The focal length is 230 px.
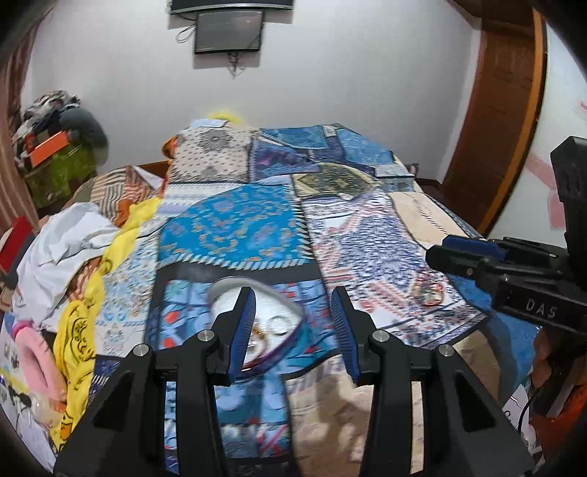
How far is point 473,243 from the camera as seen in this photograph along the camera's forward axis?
136 mm

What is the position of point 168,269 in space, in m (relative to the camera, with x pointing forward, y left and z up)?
(0.253, 0.160, -0.042)

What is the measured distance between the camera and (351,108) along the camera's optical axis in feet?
4.575

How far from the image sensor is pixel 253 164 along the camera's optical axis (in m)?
0.620

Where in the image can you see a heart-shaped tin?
(234,289)

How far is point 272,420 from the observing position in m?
0.142

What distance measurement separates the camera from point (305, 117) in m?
1.393

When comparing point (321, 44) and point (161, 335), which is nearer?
point (161, 335)

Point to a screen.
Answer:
(228, 33)

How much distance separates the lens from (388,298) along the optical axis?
0.718ft

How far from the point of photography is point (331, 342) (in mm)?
183

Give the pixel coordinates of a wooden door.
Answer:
(506, 109)

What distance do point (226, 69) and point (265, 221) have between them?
4.183 feet

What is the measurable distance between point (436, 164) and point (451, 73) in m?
0.974

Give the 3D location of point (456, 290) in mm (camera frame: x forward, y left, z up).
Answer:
(224, -204, -68)

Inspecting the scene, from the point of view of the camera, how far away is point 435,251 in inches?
5.40

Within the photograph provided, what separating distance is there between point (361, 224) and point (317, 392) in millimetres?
240

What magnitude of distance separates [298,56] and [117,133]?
1.310m

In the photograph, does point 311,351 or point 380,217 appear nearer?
point 311,351

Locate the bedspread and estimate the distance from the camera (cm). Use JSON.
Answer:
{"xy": [234, 228], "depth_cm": 33.2}

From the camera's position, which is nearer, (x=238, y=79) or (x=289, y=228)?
(x=289, y=228)
